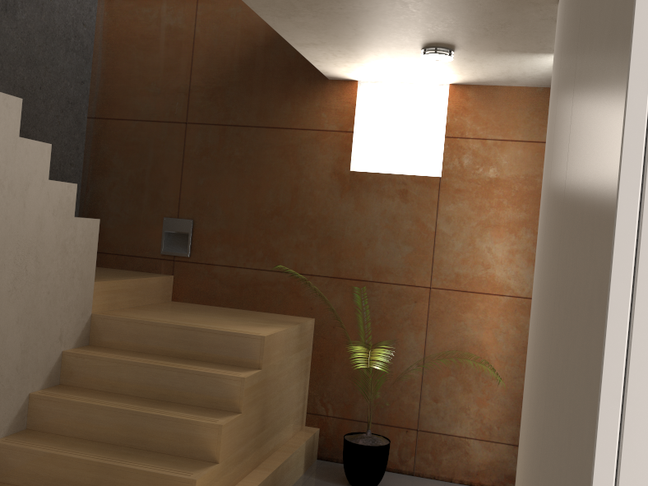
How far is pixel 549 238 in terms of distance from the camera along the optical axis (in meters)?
1.88

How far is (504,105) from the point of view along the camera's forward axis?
15.0 feet

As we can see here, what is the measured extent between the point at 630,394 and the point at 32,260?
3423 mm

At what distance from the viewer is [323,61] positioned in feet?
14.3

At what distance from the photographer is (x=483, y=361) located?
4.59 metres

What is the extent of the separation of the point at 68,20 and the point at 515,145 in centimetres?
313

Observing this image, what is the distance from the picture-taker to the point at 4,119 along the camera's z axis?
332 cm

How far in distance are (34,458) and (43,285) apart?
2.79 ft

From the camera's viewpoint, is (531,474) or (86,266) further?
(86,266)

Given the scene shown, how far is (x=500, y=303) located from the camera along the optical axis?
457cm

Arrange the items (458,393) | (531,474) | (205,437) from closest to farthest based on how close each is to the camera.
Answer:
(531,474), (205,437), (458,393)

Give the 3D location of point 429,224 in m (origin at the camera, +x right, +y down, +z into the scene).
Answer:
(0.68, -0.12, 4.68)

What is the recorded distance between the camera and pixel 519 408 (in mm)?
4535

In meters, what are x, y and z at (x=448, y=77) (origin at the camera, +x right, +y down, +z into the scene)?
(0.77, -1.02, 4.49)

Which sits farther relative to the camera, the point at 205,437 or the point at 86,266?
the point at 86,266

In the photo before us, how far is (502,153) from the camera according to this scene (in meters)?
4.57

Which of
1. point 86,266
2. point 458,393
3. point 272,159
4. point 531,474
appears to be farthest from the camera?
point 272,159

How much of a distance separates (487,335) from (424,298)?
1.47 ft

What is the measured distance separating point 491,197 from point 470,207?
14 centimetres

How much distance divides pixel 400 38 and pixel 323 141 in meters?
1.29

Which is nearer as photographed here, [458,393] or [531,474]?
[531,474]

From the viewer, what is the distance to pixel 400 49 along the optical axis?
3921mm

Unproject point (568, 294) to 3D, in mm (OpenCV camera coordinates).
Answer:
(371, 79, 1107)
